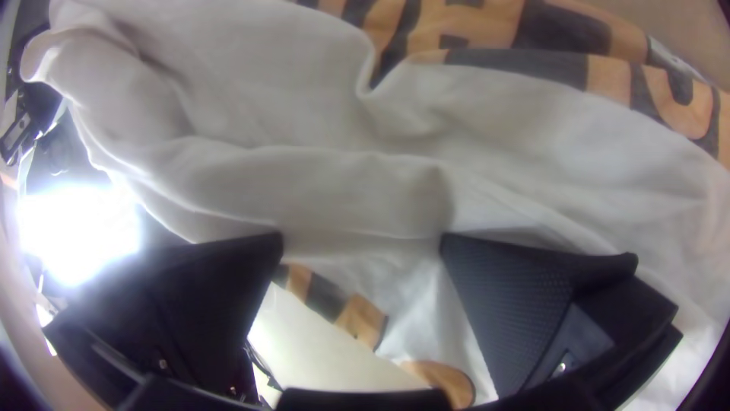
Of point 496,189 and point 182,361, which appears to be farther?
point 496,189

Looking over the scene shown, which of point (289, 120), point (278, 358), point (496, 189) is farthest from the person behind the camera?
point (278, 358)

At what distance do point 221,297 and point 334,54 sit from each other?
0.108 metres

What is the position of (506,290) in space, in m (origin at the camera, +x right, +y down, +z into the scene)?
(0.042, 0.034, 0.064)

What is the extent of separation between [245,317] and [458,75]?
110mm

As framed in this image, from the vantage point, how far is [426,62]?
0.293 ft

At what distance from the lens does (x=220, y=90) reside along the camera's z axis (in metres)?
0.142

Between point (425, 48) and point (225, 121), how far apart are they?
12.1 centimetres

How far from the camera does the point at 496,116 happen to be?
0.260 ft

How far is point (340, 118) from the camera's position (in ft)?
0.372

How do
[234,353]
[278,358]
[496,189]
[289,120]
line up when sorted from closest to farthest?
[234,353], [496,189], [289,120], [278,358]

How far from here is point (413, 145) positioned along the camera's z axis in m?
0.097

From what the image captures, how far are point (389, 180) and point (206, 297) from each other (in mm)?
75

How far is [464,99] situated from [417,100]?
18 millimetres

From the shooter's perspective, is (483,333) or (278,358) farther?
(278,358)

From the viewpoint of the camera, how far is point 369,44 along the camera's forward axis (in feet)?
0.339

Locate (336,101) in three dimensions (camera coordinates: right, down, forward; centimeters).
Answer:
(-1.3, -3.3, 11.4)

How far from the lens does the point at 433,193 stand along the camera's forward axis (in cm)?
9.4

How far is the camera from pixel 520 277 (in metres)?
0.058

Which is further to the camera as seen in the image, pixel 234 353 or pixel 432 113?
pixel 432 113

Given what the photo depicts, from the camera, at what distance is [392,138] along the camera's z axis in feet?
0.333

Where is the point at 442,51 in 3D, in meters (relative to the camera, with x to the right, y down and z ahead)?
(0.028, -0.045, 0.086)
